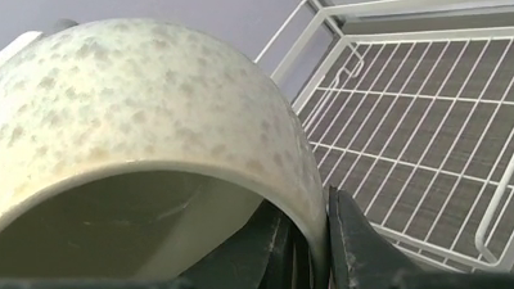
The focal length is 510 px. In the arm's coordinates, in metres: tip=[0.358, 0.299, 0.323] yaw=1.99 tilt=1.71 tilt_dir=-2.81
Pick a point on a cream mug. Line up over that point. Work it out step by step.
Cream mug: pixel (124, 143)
Going straight down, the gripper lands at: (310, 199)
Gap right in the image ≈ -0.001 m
Gap up in the image ≈ -0.028 m (as if seen from straight overhead; perspective puts the point's pixel above the landing spot)
Image right, in the arm's axes = (cos(yaw), sin(yaw)) = (cos(1.99), sin(1.99)) = (-0.407, 0.913)
Image up, in the arm's axes = (-sin(yaw), cos(yaw)) = (-0.913, -0.407)
Move = gap right · image right + gap up · image up = -0.001 · (-0.407, 0.913) + (-0.028) · (-0.913, -0.407) = (0.026, 0.010) m
Target = tip + move = (0.358, 0.299) + (0.026, 0.010) = (0.384, 0.309) m
Distance to move = √(0.026² + 0.010²) = 0.028 m
Lined up before the move (within 0.02 m)? 0.028 ≥ 0.02, so no
